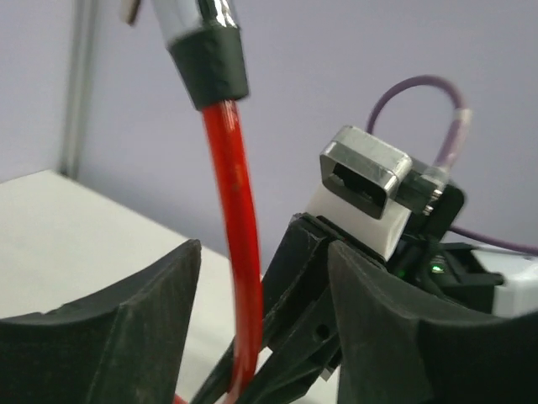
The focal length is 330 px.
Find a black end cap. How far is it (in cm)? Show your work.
Position in the image: (208, 58)
Endpoints: (180, 74), (243, 57)
Size in the image = sqrt((243 - 180)^2 + (74 - 57)^2) = 65 px
Real size: about 2.0 cm
Distance from the camera = focal length * real size / size in the image = 330 * 2.0 / 65 = 10.2 cm
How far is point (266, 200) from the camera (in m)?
0.66
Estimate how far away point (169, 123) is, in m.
0.66
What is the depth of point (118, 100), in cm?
66.5
